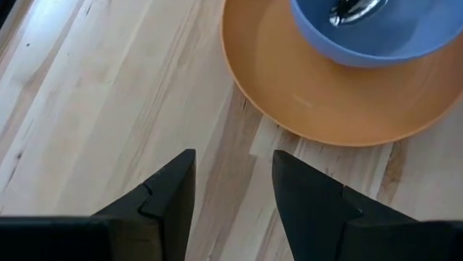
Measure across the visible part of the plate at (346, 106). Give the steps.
Actual span ≈ 23.2 cm
Opposite edges: (221, 34), (461, 92)
Apparent span = sqrt((461 - 221)^2 + (92 - 34)^2) = 247 px
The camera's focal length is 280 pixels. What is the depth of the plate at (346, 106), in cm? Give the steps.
Distance from the camera = focal length * actual span / apparent span = 280 * 23.2 / 247 = 26.3 cm
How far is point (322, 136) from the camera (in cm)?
26.2
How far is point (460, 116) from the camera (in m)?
0.268
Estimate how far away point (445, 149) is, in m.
0.265
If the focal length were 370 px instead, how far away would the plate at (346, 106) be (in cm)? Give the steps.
Distance from the camera = focal length * actual span / apparent span = 370 * 23.2 / 247 = 34.8 cm
